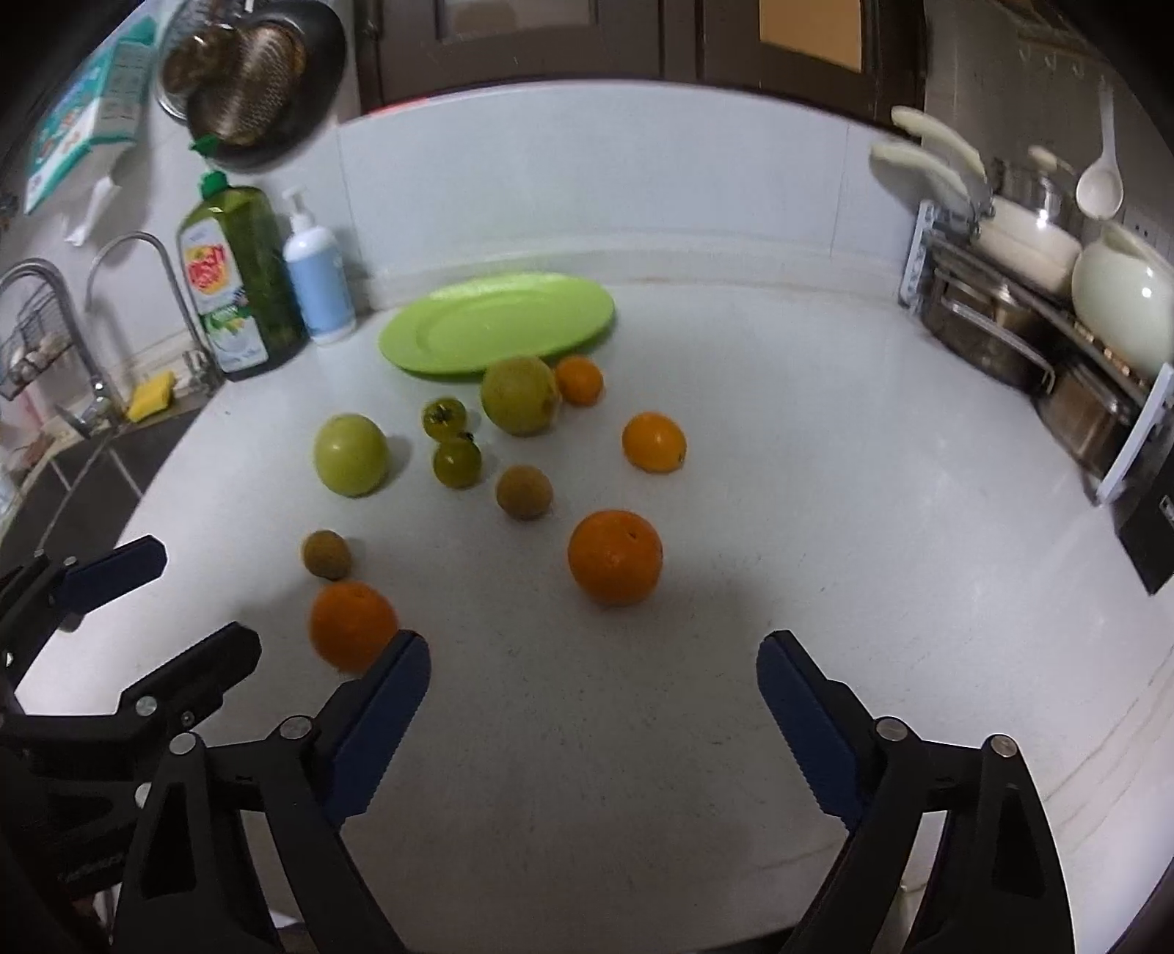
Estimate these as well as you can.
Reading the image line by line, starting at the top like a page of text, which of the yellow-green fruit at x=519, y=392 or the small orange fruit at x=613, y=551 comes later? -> the small orange fruit
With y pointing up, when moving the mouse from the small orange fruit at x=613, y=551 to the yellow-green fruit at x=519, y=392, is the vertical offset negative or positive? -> positive
